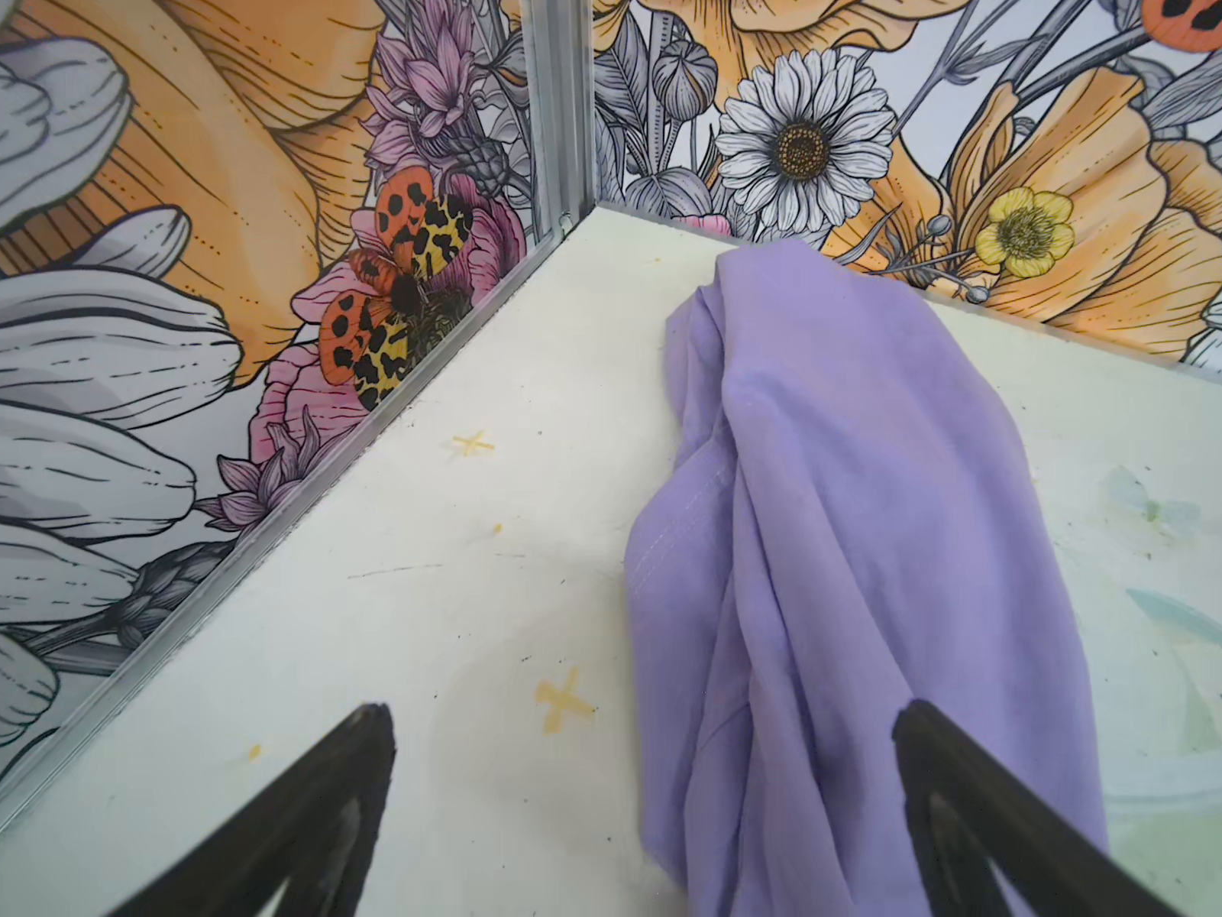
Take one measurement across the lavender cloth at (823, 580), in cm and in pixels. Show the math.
True span ≈ 16.8 cm
Edge pixels: (628, 592), (1055, 566)
Span in the image = √((1055 - 628)² + (592 - 566)²) = 428 px
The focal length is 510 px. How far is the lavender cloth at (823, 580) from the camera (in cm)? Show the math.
Depth = focal length × true span / span in the image = 510 × 16.8 / 428 = 20.0 cm
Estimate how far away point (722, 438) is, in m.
0.24
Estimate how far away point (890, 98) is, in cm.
34.7
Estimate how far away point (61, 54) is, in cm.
16.8
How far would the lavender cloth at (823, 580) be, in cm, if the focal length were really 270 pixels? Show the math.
Depth = focal length × true span / span in the image = 270 × 16.8 / 428 = 10.6 cm
